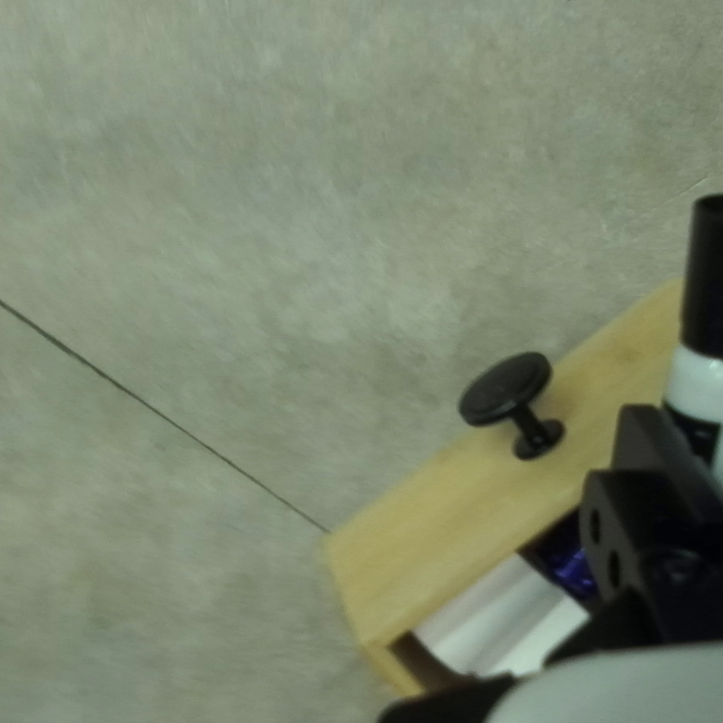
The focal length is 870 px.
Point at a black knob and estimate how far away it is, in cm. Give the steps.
Pixel: (500, 394)
Edge pixels: (491, 368), (546, 450)
Size in the image = sqrt((546 - 491)^2 + (450 - 368)^2) = 99 px
Real size: about 3.0 cm
Distance = focal length * real size / size in the image = 870 * 3.0 / 99 = 26.4 cm
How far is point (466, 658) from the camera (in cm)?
27.0
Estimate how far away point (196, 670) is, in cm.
41.2
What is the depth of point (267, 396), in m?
0.372
